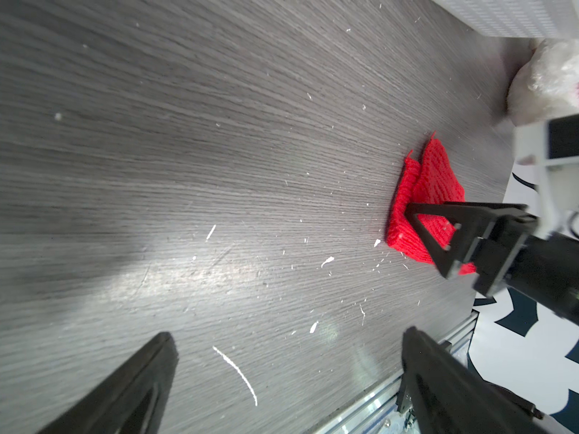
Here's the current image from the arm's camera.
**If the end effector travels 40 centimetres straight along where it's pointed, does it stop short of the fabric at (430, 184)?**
No

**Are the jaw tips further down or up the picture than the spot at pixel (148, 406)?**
Up

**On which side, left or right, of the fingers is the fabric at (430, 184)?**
Right

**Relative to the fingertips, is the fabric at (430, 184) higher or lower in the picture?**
Higher

